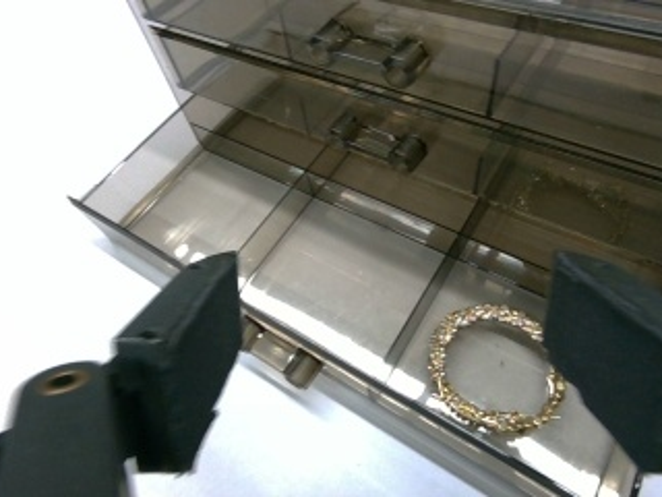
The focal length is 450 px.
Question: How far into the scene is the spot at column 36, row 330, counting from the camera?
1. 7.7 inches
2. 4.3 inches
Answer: 1

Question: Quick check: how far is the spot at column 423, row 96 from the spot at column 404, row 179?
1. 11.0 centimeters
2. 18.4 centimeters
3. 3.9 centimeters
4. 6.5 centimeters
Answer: 3

